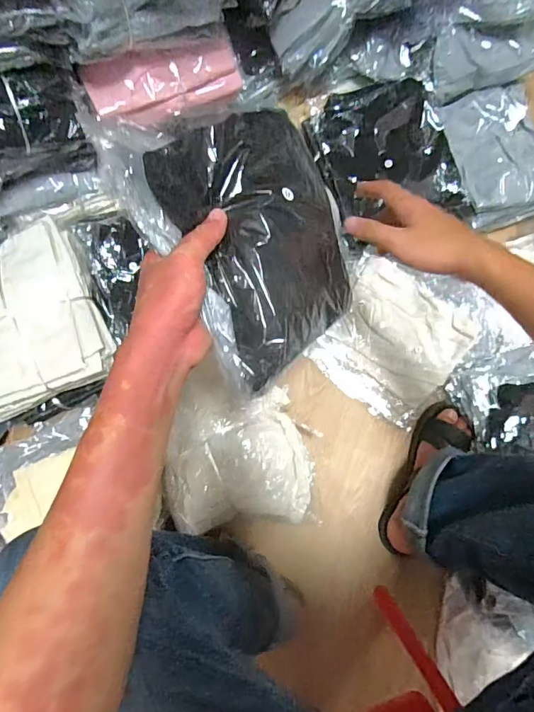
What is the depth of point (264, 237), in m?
0.386
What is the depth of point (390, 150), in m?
0.740
